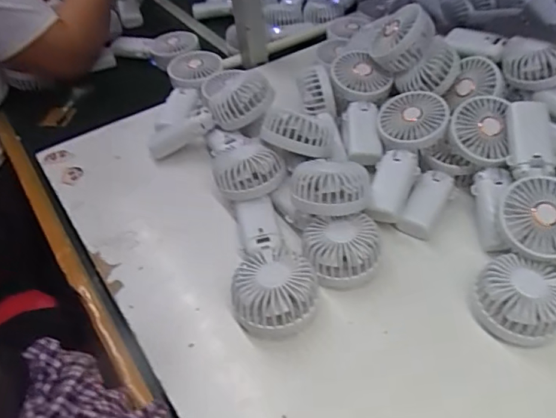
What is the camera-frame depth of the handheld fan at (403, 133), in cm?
57.6
